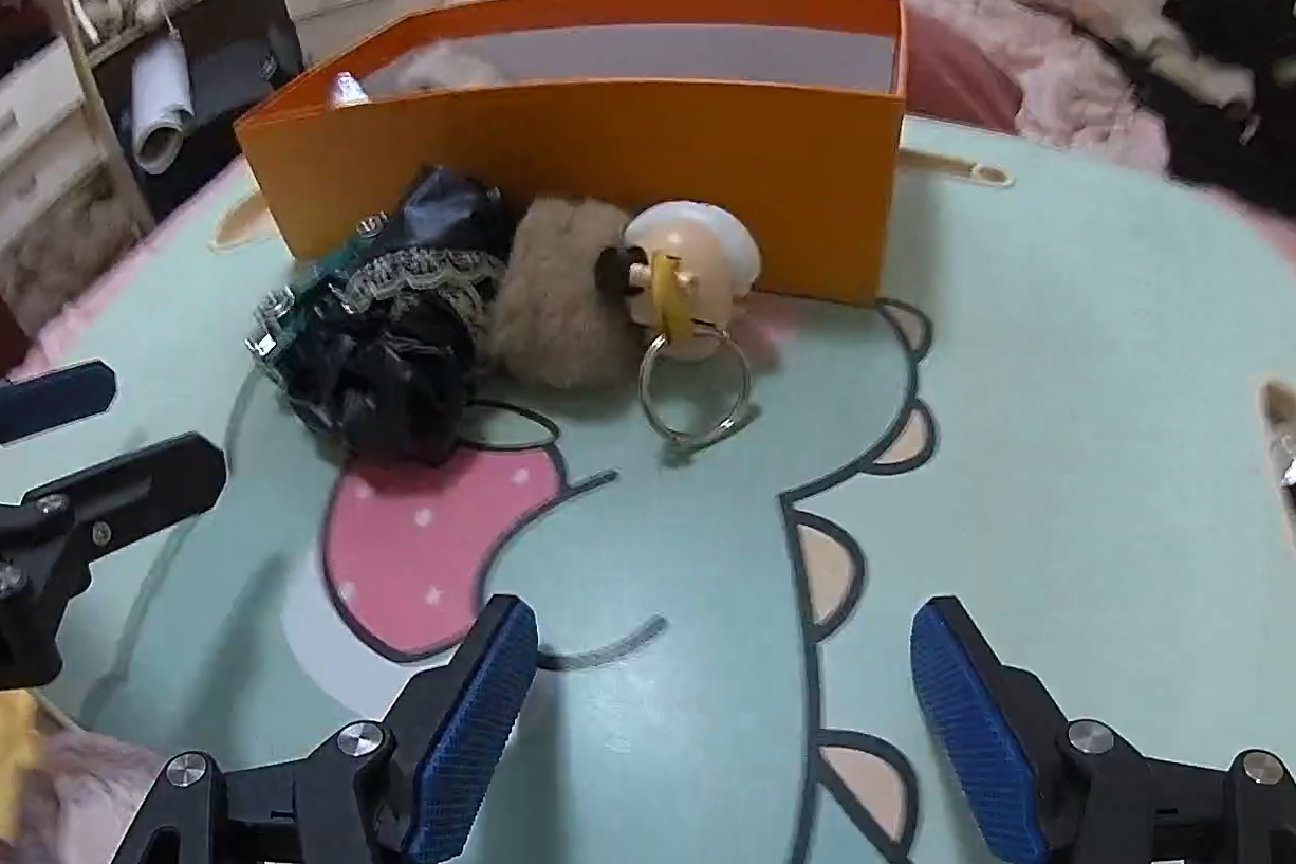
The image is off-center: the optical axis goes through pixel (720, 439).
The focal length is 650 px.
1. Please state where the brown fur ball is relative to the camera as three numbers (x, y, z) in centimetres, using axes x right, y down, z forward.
-4.0, -3.0, 16.0
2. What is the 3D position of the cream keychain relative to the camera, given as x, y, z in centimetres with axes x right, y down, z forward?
-0.3, -4.3, 15.5
